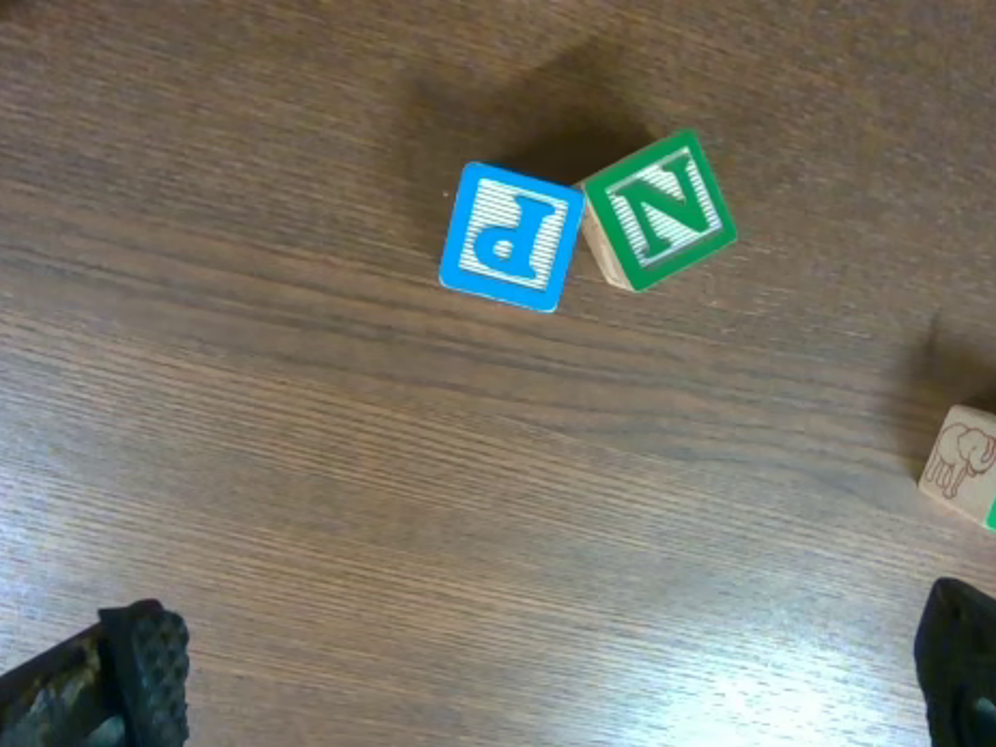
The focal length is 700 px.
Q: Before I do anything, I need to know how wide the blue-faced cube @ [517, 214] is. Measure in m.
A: 0.029 m.
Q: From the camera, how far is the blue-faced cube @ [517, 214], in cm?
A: 16.7 cm.
